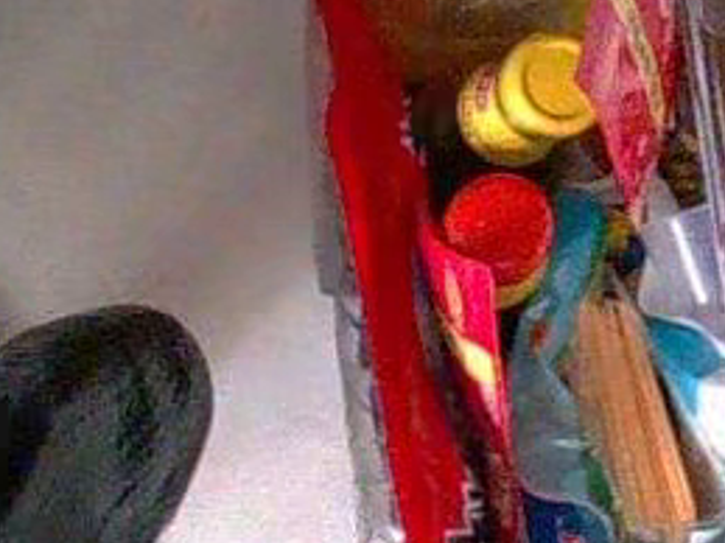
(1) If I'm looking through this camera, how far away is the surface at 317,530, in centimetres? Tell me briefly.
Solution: The depth of the surface at 317,530 is 66.0 cm.
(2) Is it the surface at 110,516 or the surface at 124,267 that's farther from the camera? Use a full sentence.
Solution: Of the surface at 110,516 and the surface at 124,267, the one with the larger depth is the surface at 124,267.
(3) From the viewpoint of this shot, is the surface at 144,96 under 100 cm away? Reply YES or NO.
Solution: YES.
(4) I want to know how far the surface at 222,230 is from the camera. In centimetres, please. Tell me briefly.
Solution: The surface at 222,230 is at a depth of 64.8 cm.
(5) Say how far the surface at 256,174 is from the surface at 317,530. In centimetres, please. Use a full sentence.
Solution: The estimated distance from the surface at 317,530 to the surface at 256,174 is 20.7 cm.
